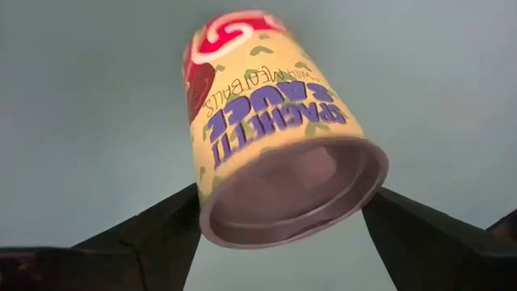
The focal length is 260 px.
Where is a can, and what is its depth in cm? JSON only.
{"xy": [292, 166], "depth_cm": 10.5}
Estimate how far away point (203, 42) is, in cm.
10.8
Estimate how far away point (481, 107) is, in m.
0.203
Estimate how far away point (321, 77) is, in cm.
9.1
